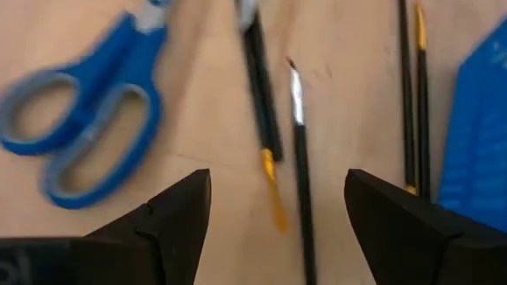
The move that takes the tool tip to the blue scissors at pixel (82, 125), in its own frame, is 0.089 metres to the left, 0.011 metres up and 0.030 metres forward.
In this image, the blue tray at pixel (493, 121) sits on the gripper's right.
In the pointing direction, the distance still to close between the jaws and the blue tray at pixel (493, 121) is 0.008 metres.
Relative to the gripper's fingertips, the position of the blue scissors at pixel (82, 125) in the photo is higher.
